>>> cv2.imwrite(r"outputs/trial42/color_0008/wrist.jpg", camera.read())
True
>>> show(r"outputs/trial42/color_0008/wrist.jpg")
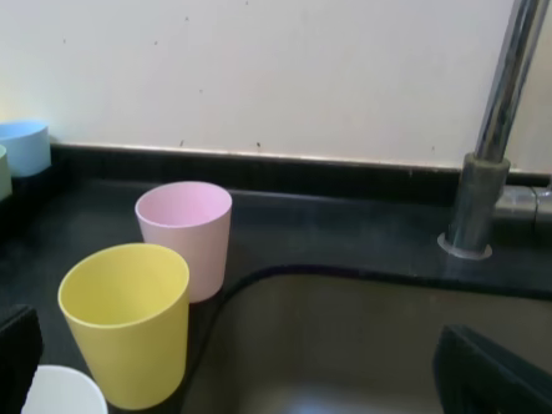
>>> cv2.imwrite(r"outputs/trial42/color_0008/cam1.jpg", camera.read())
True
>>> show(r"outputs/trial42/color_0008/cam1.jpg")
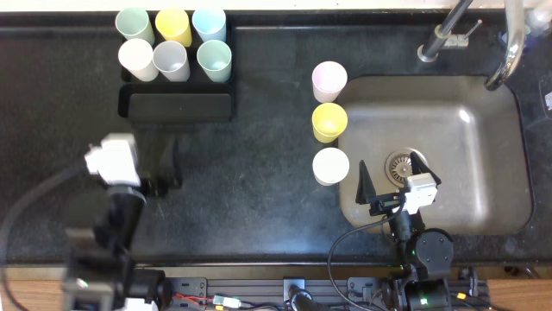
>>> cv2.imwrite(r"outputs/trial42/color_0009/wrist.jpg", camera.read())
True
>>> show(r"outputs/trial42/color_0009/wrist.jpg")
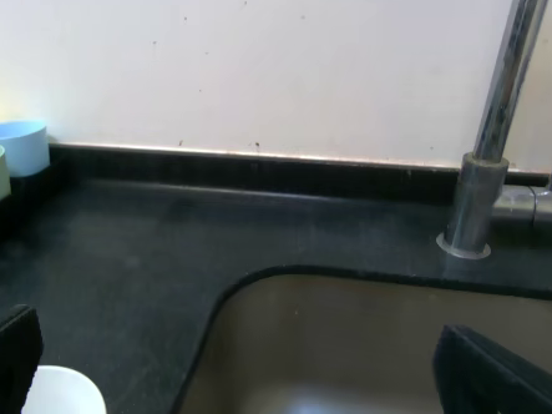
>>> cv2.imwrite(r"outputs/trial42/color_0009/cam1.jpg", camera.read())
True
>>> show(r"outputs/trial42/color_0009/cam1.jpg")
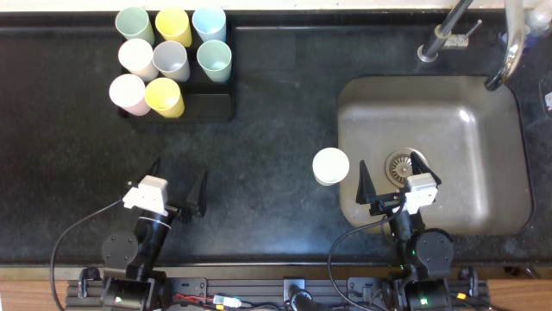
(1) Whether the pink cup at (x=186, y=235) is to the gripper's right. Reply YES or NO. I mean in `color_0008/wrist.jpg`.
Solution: NO.
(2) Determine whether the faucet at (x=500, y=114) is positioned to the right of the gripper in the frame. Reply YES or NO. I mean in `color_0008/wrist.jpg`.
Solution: YES.
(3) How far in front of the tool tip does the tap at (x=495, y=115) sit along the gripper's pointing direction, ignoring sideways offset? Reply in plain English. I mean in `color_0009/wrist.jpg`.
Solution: Measured along the approach axis, the fingertips are short of the tap at (x=495, y=115) by 0.259 meters.
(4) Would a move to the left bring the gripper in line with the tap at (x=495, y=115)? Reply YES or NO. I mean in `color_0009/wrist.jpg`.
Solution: NO.
